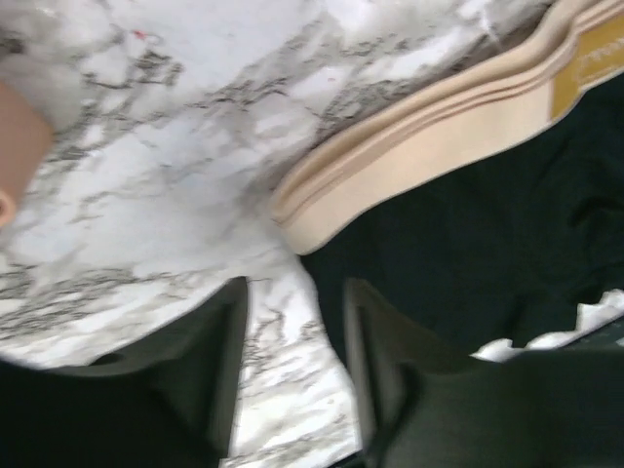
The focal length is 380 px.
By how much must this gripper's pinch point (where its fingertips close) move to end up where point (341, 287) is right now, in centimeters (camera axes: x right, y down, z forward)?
(2.0, 0.6, 4.8)

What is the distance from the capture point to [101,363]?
0.225 feet

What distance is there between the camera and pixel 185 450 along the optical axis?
3.06 inches

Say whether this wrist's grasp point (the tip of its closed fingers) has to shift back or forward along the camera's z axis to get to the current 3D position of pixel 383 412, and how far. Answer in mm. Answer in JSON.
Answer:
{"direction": "back", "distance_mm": 69}

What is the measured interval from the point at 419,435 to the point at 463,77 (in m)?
0.129

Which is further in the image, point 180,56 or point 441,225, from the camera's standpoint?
point 441,225

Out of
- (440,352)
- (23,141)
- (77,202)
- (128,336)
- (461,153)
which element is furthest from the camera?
(128,336)

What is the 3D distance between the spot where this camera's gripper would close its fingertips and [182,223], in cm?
5.4

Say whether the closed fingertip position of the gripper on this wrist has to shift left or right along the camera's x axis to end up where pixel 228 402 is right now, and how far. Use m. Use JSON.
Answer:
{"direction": "left", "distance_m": 0.019}

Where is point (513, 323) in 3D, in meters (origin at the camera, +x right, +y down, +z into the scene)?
(0.141, 0.060, 0.270)

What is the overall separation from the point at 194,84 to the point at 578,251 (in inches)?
9.37

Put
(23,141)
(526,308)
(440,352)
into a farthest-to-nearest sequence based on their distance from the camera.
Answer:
(526,308), (23,141), (440,352)

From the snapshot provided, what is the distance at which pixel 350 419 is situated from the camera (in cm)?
31.4

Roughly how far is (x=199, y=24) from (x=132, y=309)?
0.126 meters

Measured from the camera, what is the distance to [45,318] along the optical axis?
16.6 centimetres

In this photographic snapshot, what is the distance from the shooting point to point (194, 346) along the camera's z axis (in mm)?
82

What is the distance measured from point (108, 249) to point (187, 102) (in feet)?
0.228

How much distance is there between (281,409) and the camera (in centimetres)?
27.2

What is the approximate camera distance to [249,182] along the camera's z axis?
15.3 cm

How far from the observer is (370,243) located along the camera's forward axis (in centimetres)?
18.3

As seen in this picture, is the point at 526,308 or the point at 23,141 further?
the point at 526,308

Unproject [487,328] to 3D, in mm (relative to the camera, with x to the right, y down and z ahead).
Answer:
(122, 64, 271)

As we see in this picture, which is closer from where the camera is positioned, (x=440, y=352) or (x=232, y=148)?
(x=440, y=352)

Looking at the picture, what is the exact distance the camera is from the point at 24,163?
10.1 cm

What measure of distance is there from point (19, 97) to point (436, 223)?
16.9 centimetres

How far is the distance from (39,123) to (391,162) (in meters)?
0.124

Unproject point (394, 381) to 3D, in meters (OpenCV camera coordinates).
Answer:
(0.015, 0.026, 0.070)
